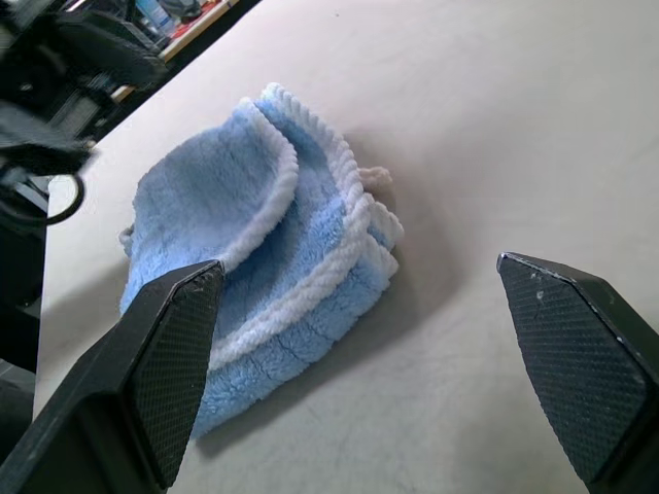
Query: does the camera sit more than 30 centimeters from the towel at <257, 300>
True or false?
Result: False
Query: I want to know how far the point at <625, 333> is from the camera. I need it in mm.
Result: Approximately 63 millimeters
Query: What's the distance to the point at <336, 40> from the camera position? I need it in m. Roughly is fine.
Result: Approximately 0.35 meters
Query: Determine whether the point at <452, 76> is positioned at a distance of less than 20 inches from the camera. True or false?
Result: True
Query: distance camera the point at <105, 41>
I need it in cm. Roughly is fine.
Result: Approximately 15 centimeters
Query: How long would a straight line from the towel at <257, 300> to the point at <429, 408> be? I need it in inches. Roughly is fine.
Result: Approximately 3 inches
